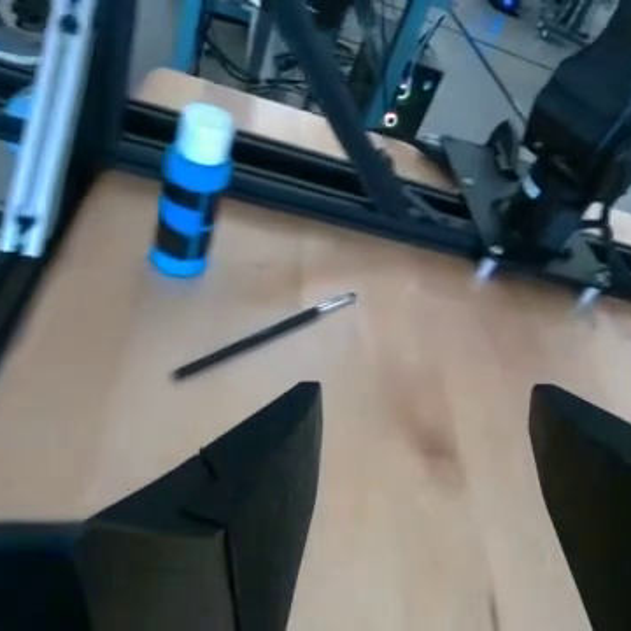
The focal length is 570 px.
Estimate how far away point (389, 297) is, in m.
0.407
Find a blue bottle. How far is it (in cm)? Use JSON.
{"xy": [197, 156], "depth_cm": 29.5}
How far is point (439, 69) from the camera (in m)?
2.038
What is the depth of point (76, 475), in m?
0.240
